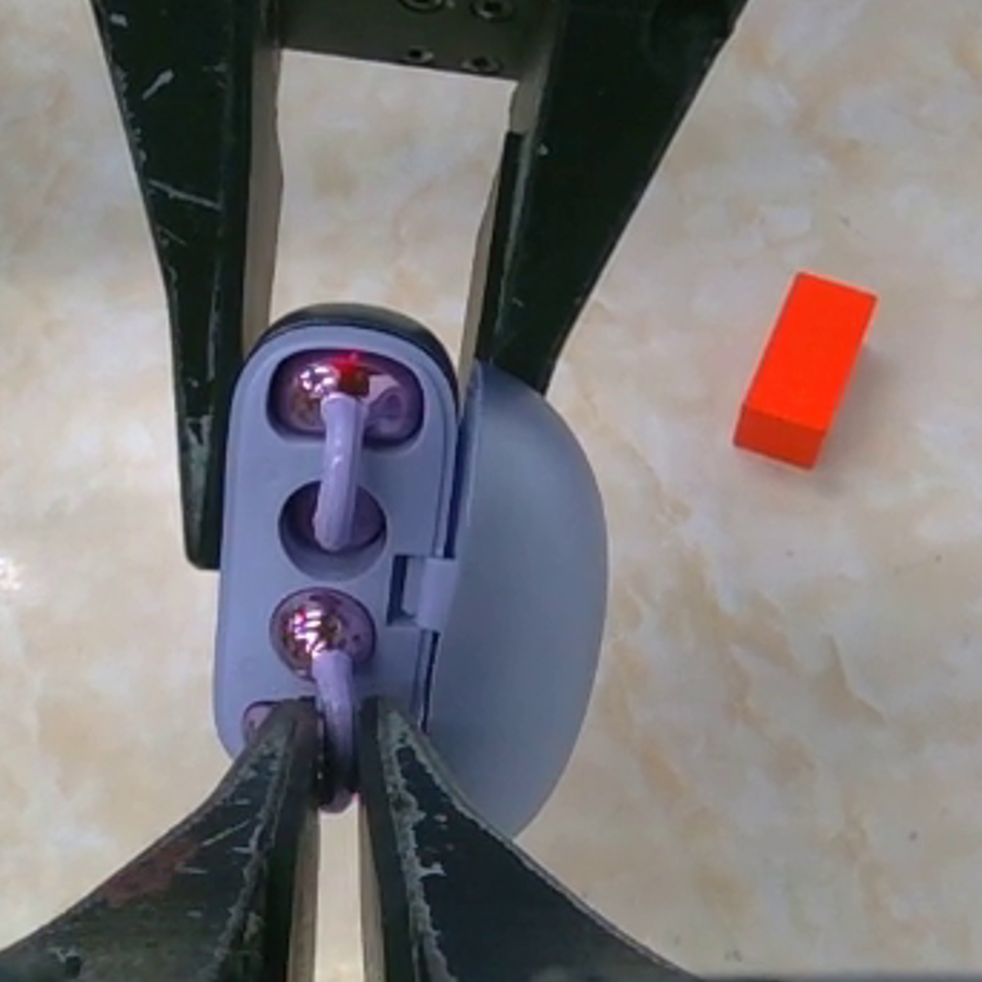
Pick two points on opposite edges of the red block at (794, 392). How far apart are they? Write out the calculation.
Real size ≈ 5.6 cm
Endpoints: (770, 457), (838, 280)
Apparent size = √((838 − 770)² + (457 − 280)²) = 190 px
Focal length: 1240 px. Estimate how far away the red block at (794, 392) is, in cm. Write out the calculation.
Depth = focal length × real size ÷ apparent size = 1240 × 5.6 ÷ 190 = 36.5 cm
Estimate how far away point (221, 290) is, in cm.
14.3
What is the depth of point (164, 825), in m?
0.356
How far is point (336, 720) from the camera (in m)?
0.143
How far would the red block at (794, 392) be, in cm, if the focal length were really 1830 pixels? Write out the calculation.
Depth = focal length × real size ÷ apparent size = 1830 × 5.6 ÷ 190 = 53.9 cm
